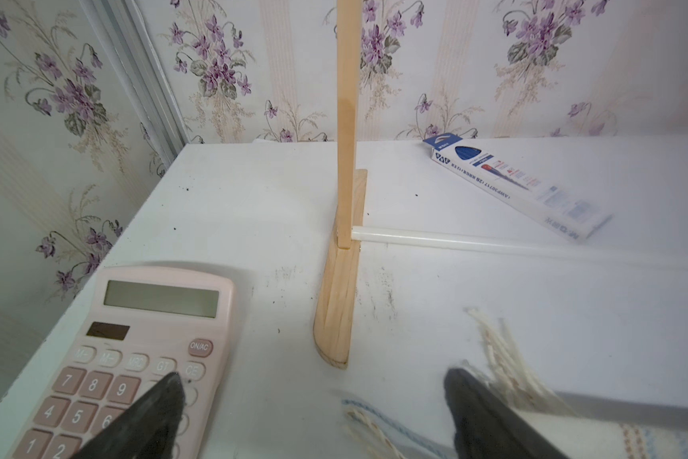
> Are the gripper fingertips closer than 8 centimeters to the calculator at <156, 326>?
no
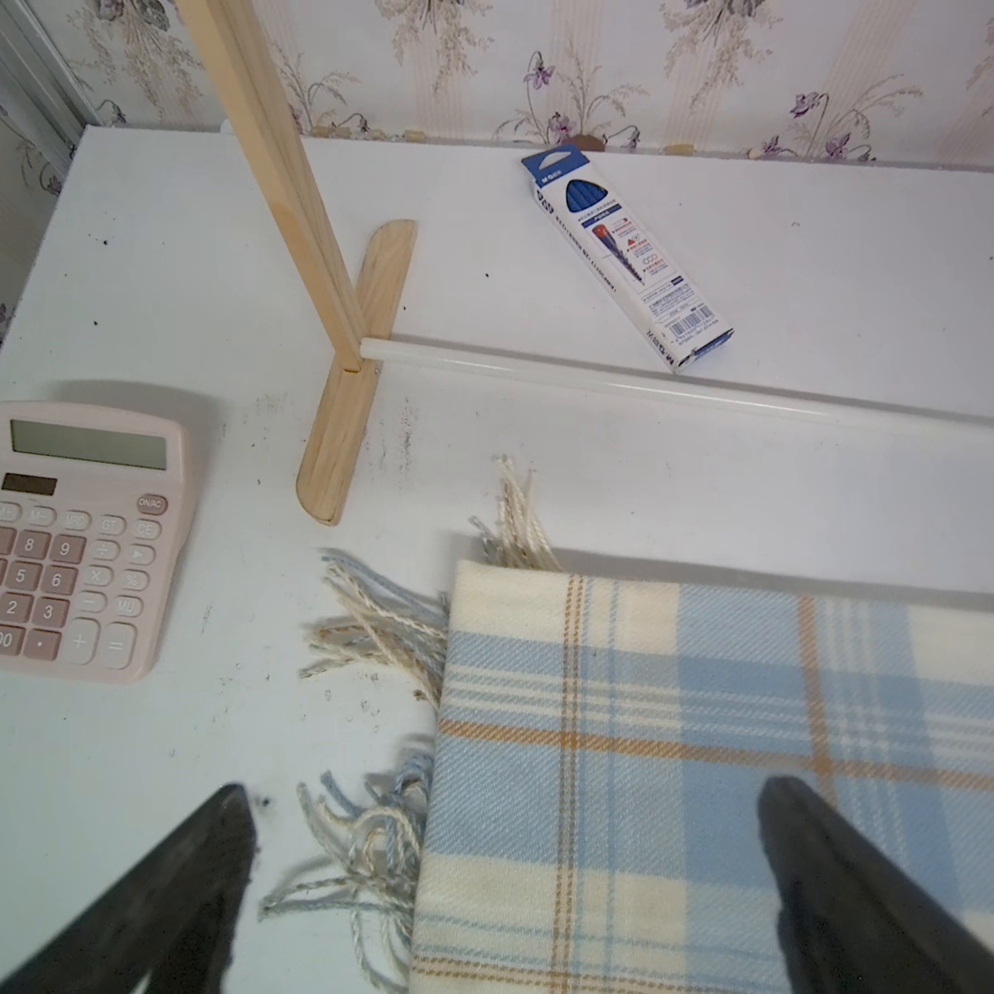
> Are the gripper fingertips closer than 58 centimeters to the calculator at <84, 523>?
yes
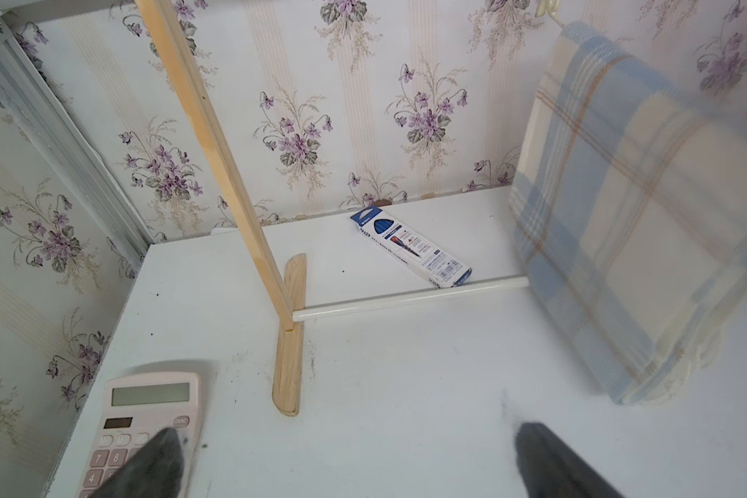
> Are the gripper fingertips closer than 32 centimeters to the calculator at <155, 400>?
no
